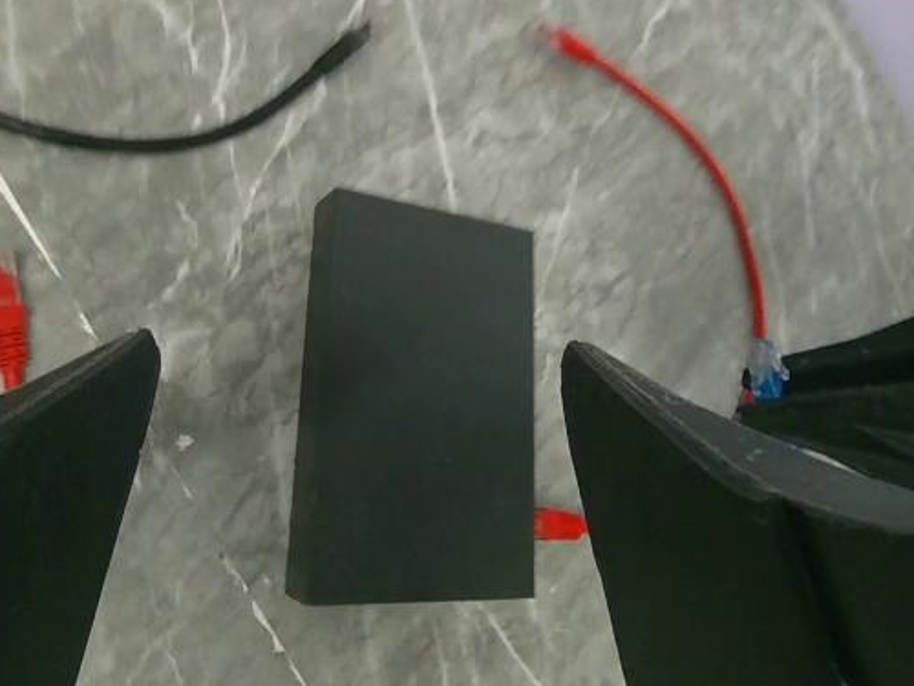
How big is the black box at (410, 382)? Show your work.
Real span ≈ 15.6 cm
Opposite edges: (410, 205), (410, 600)
Span in pixels = 600 - 205 = 395 px
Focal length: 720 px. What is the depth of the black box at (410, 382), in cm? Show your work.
Depth = focal length × real span / span in pixels = 720 × 15.6 / 395 = 28.4 cm
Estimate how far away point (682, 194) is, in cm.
42.1
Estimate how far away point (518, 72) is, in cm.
38.5
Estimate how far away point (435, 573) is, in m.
0.274
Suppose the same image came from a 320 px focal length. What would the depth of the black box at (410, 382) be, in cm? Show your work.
Depth = focal length × real span / span in pixels = 320 × 15.6 / 395 = 12.6 cm
